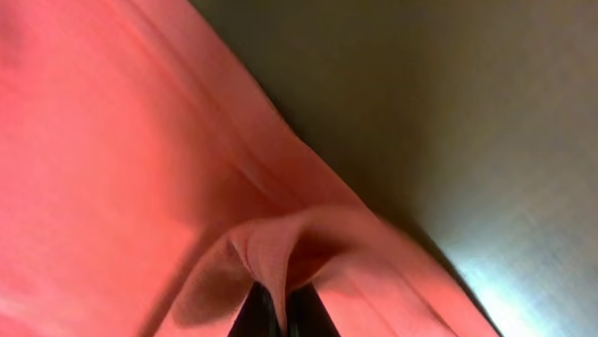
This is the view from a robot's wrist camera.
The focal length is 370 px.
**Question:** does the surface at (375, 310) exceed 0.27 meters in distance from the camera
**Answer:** No

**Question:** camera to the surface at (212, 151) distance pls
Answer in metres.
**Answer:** About 0.111 meters

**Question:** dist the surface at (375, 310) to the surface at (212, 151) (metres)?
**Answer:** About 0.070 meters

